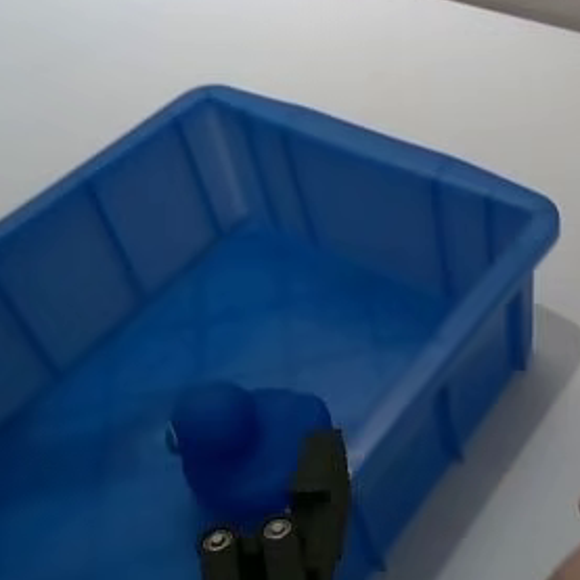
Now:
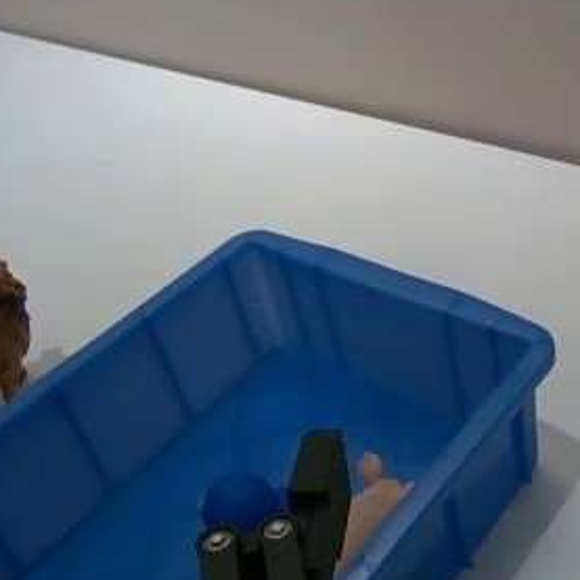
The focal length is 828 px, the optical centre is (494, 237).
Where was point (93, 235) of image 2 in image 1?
[29, 96]
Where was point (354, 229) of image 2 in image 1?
[324, 94]
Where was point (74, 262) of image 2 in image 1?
[8, 126]
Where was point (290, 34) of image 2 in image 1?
out of view
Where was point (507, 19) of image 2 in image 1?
out of view
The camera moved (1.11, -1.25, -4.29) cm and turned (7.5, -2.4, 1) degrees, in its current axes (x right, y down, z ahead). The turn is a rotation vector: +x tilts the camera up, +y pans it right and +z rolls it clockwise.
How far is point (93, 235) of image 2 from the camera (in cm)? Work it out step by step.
In image 1: (29, 96)
Lens distortion: small
Corrected for the turn = (29, 96) rotated by (-7.5, 2.4, -1) degrees = (78, 215)
Disparity in y = 215 - 235 = -20 px
Pixels from centre = 215 - 237 = -22 px
Depth = (focal length * move down - pixels from centre * move ahead) / disparity = (828 * (-1.25) - (-22) * (-4.29)) / (-20) = (-1035 - 94.38) / (-20) = -1129.38 / (-20) = 56.5 cm
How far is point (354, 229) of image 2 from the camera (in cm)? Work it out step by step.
In image 1: (324, 94)
Lens distortion: small
Corrected for the turn = (324, 94) rotated by (-7.5, 2.4, -1) degrees = (360, 207)
Disparity in y = 207 - 229 = -22 px
Pixels from centre = 207 - 237 = -30 px
Depth = (focal length * move down - pixels from centre * move ahead) / disparity = (828 * (-1.25) - (-30) * (-4.29)) / (-22) = (-1035 - 128.7) / (-22) = -1163.7 / (-22) = 52.9 cm
